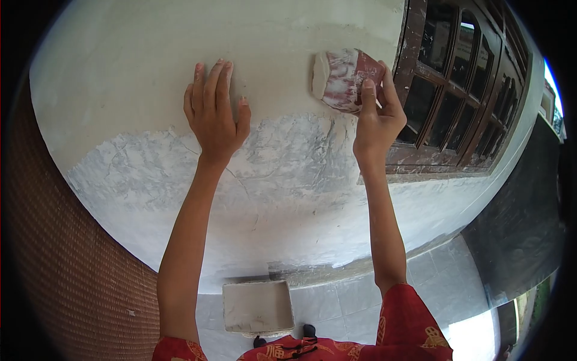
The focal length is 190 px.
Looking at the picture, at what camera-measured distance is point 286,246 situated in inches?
25.93

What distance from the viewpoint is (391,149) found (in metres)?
0.424

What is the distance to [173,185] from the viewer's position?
36.1 cm

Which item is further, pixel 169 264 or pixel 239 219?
pixel 239 219

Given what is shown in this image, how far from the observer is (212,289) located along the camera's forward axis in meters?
1.112

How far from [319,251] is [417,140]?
1.903 ft

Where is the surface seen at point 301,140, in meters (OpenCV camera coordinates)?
(0.025, -0.083, 0.332)

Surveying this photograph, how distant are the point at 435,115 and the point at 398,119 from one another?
0.313 meters

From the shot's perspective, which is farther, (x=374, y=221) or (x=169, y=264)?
(x=374, y=221)

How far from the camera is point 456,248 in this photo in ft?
4.768

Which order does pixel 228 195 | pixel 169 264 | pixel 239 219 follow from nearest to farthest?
pixel 169 264, pixel 228 195, pixel 239 219

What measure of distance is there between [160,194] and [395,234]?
1.669 ft

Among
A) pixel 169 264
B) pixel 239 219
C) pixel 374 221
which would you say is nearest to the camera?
pixel 169 264

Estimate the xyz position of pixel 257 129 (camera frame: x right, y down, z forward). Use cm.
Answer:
(-5.2, -9.5, 30.2)

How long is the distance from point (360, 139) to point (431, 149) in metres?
0.424

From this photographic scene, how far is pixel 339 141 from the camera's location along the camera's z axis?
0.345m

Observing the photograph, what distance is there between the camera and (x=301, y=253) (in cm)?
73.6

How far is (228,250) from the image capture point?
0.632m

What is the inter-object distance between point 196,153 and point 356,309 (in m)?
1.541

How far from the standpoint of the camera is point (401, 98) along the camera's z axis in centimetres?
31.4

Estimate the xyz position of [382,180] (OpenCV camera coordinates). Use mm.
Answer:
(133, -7, 235)

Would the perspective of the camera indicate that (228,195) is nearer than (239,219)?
Yes

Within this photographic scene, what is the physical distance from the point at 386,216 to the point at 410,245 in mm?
1163
